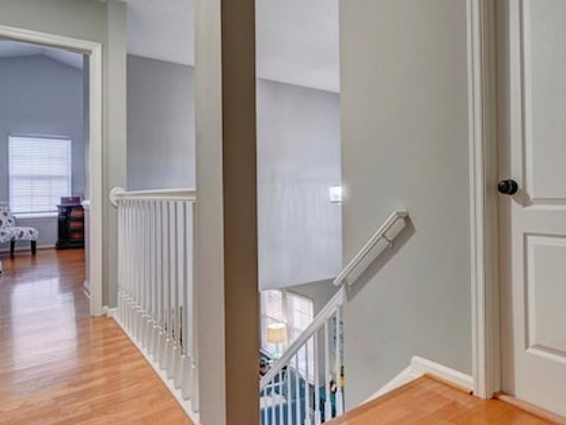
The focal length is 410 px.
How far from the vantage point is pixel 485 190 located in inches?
63.9

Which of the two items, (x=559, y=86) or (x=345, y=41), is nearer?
(x=559, y=86)

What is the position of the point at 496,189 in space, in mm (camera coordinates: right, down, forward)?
(913, -99, 1635)

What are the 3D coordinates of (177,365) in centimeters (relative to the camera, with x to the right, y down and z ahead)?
(-49, 72, 205)

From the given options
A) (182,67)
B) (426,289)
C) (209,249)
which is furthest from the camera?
(182,67)

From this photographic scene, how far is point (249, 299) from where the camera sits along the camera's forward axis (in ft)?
4.42

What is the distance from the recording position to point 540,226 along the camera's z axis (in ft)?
4.95

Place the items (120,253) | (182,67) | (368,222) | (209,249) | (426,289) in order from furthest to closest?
(182,67) → (120,253) → (368,222) → (426,289) → (209,249)

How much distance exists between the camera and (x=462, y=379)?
176 centimetres

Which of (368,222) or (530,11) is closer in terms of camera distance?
(530,11)

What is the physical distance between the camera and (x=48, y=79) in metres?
8.00

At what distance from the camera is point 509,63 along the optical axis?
1.58m

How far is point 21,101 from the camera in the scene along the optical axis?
779 cm

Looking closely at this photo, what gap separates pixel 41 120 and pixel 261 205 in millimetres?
4924

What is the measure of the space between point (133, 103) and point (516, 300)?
447cm

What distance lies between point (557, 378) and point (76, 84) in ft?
29.4

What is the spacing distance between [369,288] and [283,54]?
317 centimetres

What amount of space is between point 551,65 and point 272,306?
19.8ft

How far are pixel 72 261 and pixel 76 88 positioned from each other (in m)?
3.78

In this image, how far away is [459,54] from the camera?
1.72 m

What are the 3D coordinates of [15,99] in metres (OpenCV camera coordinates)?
(-4.60, -1.99, 7.73)

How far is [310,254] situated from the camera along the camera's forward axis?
6137 millimetres
